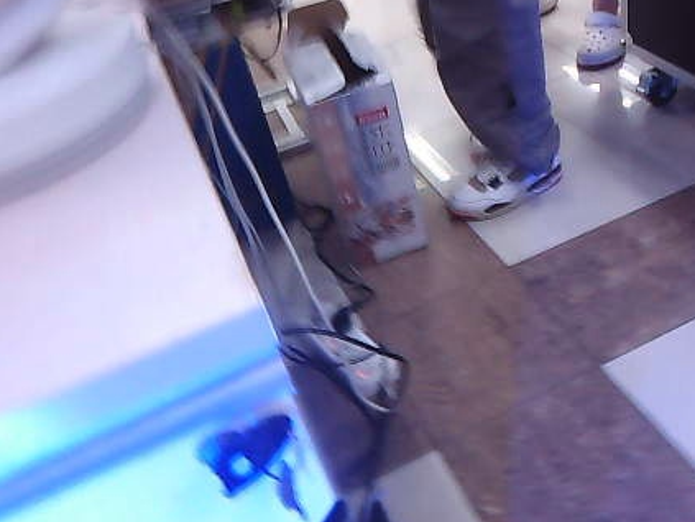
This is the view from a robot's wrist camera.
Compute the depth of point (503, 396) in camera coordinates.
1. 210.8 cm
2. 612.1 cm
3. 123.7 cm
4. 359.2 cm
3.
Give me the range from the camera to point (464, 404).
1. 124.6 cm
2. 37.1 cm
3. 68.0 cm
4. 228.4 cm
1.
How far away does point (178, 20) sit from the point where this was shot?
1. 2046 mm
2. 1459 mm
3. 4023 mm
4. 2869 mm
2.
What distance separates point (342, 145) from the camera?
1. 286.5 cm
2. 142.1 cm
2.
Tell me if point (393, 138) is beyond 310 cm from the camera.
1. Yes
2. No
2.
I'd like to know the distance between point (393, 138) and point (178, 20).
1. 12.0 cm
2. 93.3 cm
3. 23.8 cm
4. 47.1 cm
4.
